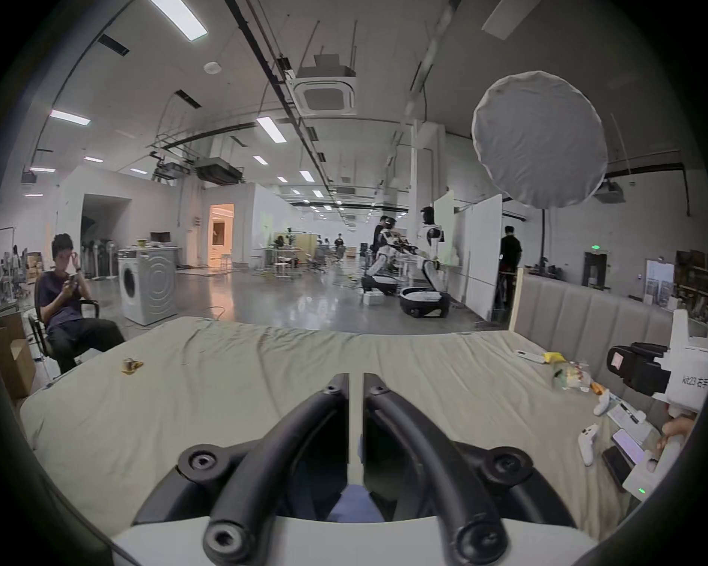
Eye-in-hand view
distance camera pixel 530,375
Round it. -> 0.56m
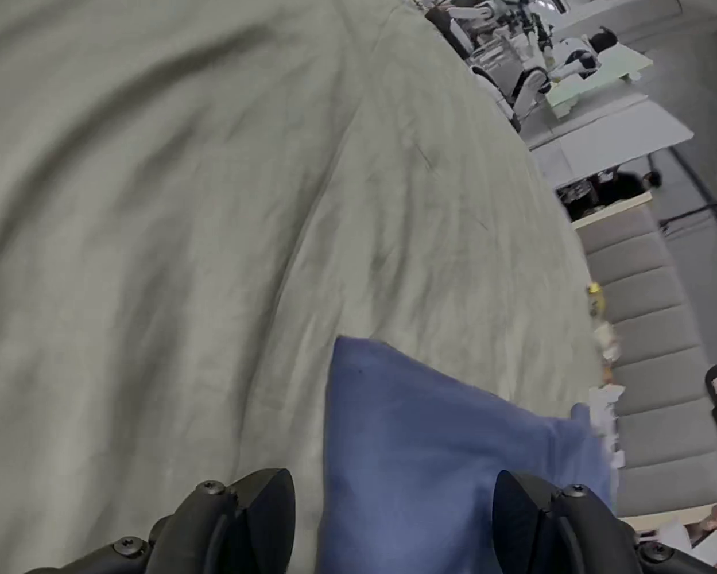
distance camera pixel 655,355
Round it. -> 0.71m
